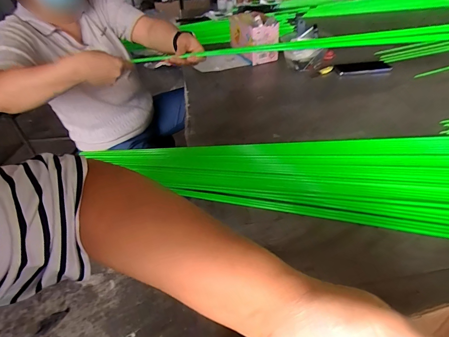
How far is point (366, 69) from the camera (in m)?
0.881
